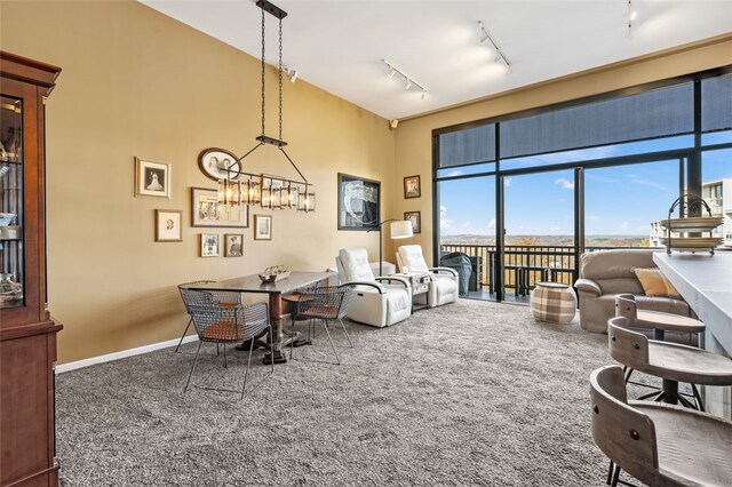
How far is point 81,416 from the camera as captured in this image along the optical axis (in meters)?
2.23

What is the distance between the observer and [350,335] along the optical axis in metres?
4.03

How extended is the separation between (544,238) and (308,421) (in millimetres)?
5337

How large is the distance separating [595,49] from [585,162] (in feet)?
5.11

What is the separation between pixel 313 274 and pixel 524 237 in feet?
13.4

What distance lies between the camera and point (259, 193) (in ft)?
11.4

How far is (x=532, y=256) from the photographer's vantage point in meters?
6.31

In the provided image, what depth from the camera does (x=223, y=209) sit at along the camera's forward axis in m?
4.16

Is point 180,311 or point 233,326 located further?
point 180,311

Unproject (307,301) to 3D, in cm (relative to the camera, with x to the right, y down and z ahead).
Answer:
(-63, 62, 364)

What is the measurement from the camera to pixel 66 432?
2.04 meters

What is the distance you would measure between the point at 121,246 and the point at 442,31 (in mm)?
4191

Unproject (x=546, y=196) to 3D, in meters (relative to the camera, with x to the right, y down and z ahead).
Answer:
(3.02, -0.80, 5.68)

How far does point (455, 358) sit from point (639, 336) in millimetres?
1992

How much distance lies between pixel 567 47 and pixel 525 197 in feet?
7.51

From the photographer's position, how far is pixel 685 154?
4.52 metres

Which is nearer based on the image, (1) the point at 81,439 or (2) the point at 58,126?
(1) the point at 81,439

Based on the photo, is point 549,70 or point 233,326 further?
point 549,70

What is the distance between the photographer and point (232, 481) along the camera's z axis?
64.1 inches

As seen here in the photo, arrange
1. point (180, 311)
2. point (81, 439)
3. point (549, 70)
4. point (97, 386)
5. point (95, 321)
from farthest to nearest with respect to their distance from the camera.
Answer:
point (549, 70) → point (180, 311) → point (95, 321) → point (97, 386) → point (81, 439)

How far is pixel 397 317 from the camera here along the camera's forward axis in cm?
450

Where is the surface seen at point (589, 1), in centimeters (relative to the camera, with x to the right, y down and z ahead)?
(229, -248, 347)

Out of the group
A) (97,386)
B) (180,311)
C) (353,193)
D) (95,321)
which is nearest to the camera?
(97,386)
